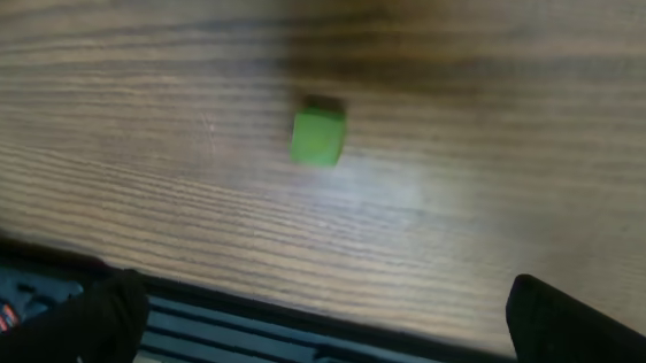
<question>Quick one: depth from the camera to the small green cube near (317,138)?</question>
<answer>20 centimeters</answer>
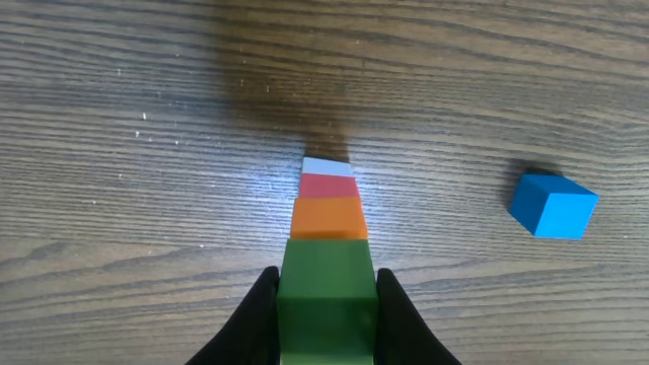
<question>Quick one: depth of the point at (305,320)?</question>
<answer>8 centimeters</answer>
